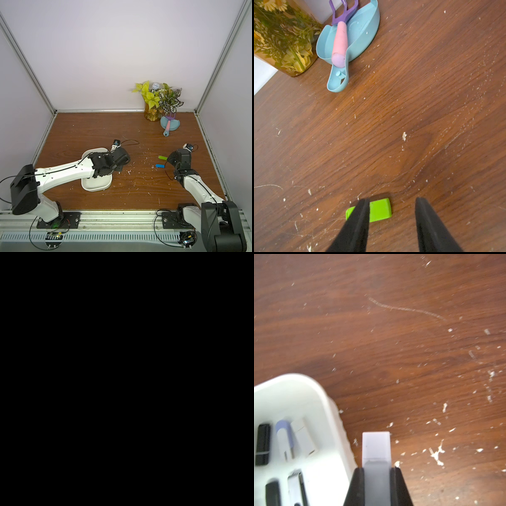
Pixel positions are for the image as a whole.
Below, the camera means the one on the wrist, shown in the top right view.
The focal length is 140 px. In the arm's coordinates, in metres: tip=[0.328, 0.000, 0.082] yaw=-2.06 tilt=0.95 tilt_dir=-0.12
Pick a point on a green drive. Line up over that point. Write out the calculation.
Green drive: at (380, 209)
Going straight down, the gripper lands at: (415, 201)
Offset right in the image ~ -0.039 m
Offset up in the image ~ -0.008 m
Image right, in the arm's axes = (cos(yaw), sin(yaw)) = (cos(-2.06), sin(-2.06)) = (-0.470, -0.883)
Image up, in the arm's axes = (-sin(yaw), cos(yaw)) = (0.883, -0.470)
Move = offset right * image right + offset up * image up = -0.039 * (-0.470, -0.883) + (-0.008) * (0.883, -0.470) = (0.011, 0.038) m
New position = tip + move = (0.328, 0.000) + (0.011, 0.038) = (0.339, 0.038) m
Distance to move = sqrt(0.011**2 + 0.038**2) = 0.040 m
Lined up before the move (within 0.02 m)? 0.040 >= 0.02, so no
